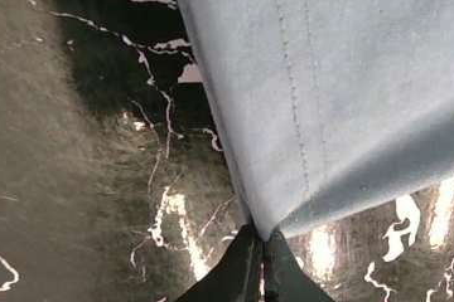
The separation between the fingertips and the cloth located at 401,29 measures 0.071 metres.
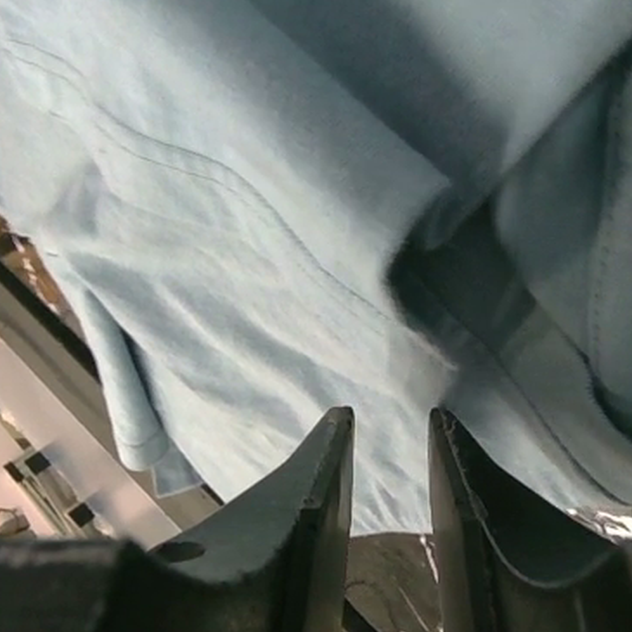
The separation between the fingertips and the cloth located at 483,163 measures 0.064 metres.
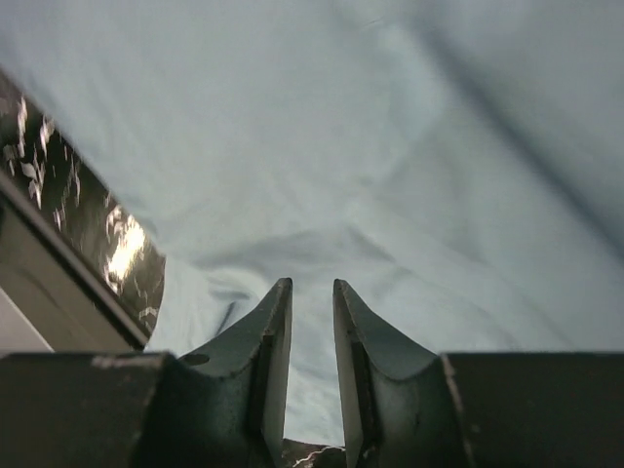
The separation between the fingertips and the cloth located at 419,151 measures 0.115 metres.
